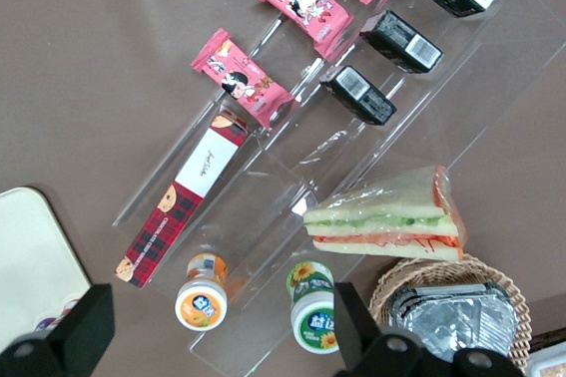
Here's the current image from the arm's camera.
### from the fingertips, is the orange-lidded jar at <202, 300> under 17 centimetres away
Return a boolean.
False

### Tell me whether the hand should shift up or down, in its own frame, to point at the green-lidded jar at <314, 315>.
Down

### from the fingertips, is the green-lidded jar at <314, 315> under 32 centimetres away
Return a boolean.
True

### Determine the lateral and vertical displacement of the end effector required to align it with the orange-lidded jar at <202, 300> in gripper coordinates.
Left by 4.4 centimetres and down by 13.3 centimetres

